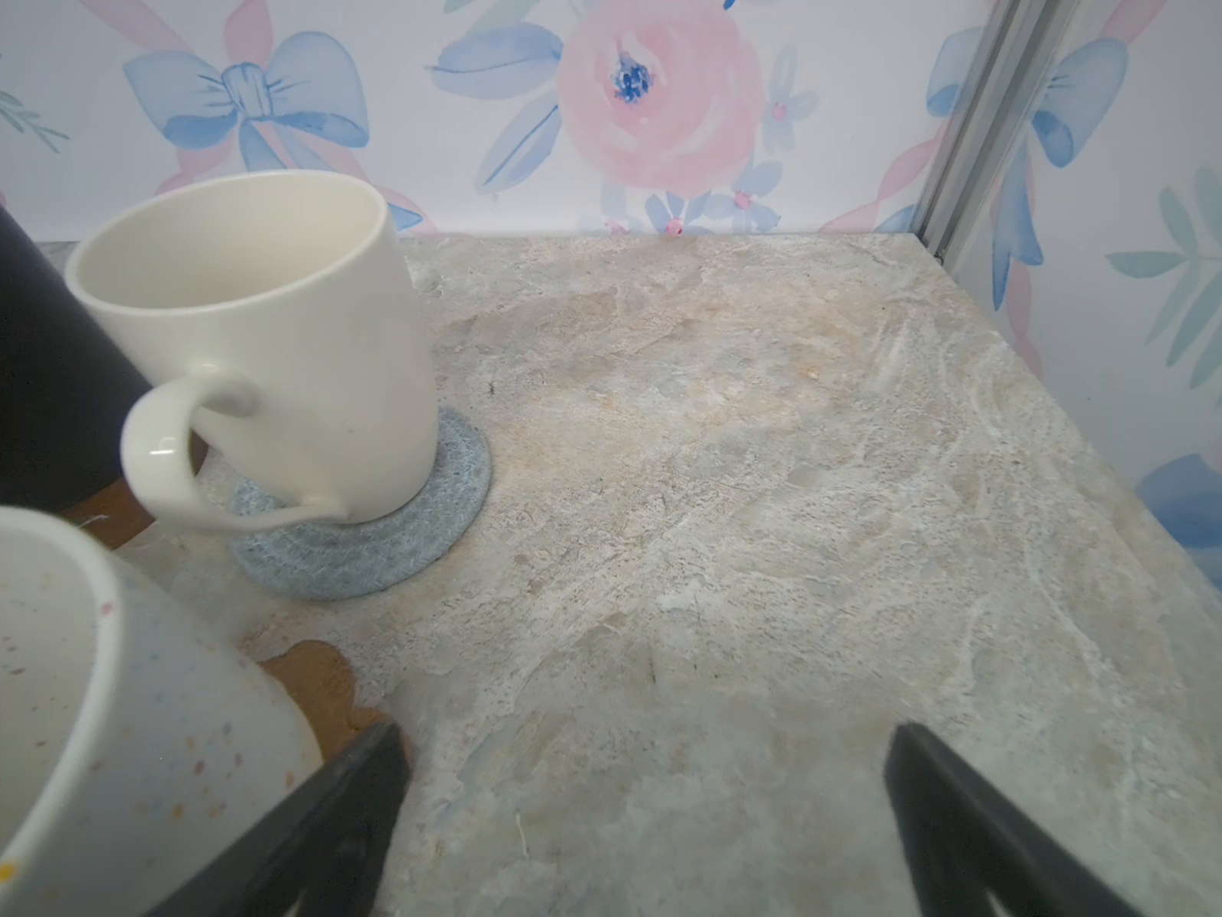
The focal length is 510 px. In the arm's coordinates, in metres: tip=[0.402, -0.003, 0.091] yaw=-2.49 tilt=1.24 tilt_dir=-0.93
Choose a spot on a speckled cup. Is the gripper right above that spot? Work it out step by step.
Speckled cup: at (132, 743)
Going straight down, the gripper lands at: (631, 840)
Error right in the image ~ -0.078 m
Error up in the image ~ -0.003 m
Image right, in the arm's axes = (cos(yaw), sin(yaw)) = (cos(-2.49), sin(-2.49)) = (-0.795, -0.606)
Image up, in the arm's axes = (-sin(yaw), cos(yaw)) = (0.606, -0.795)
Move = error right * image right + error up * image up = -0.078 * (-0.795, -0.606) + (-0.003) * (0.606, -0.795) = (0.060, 0.050) m
Target = tip + move = (0.402, -0.003) + (0.060, 0.050) = (0.462, 0.047) m
Length of the move = sqrt(0.060**2 + 0.050**2) = 0.078 m
Lined up (within 0.02 m)? 0.078 >= 0.02, so no
